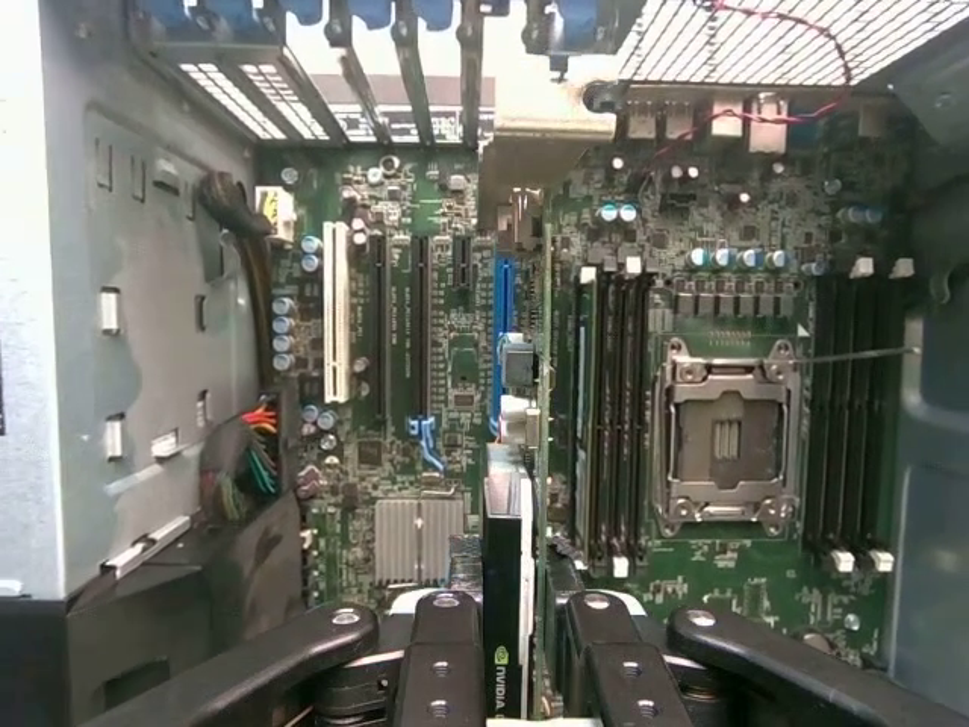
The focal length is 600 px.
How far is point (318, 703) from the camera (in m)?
0.09
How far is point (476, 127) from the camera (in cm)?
26.5
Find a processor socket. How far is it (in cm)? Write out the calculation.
Pixel: (724, 438)
Endpoints: (725, 519), (727, 359)
Apparent span = √((727 − 725)² + (519 − 359)²) = 160 px
True span ≈ 8.2 cm
Distance from the camera = focal length × true span ÷ apparent span = 600 × 8.2 ÷ 160 = 30.8 cm
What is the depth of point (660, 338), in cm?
30.1
